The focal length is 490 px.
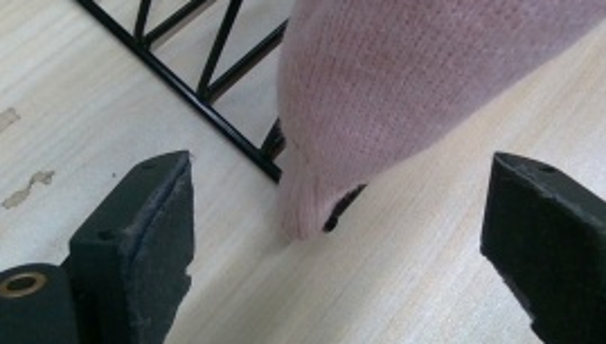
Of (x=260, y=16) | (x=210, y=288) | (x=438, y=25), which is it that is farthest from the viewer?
(x=260, y=16)

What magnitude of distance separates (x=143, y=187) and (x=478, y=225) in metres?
0.134

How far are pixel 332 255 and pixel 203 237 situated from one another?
44 mm

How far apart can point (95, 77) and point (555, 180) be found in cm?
15.6

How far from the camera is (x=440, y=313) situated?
0.169 m

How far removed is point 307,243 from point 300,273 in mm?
10

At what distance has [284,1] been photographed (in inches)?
7.86

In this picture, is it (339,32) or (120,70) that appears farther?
(120,70)

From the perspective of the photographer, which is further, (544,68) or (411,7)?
(544,68)

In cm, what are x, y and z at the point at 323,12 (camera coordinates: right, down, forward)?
(0.4, -3.1, 9.2)

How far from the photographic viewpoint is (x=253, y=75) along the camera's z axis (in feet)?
0.612

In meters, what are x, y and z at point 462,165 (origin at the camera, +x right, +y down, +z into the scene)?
(0.061, -0.003, 0.187)

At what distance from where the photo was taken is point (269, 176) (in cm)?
17.5

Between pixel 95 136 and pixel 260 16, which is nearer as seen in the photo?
pixel 95 136

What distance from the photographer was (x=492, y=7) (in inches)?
2.85

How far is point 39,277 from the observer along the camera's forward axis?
67mm

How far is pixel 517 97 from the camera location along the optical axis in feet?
0.653

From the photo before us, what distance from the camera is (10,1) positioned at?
18.5 cm

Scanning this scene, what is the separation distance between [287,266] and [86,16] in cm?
12.3

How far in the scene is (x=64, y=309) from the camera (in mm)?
61

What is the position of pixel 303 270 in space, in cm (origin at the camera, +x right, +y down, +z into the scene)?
(0.0, 3.3, 16.7)

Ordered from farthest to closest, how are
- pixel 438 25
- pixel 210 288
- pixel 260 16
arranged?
pixel 260 16 → pixel 210 288 → pixel 438 25

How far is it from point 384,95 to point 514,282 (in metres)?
0.043
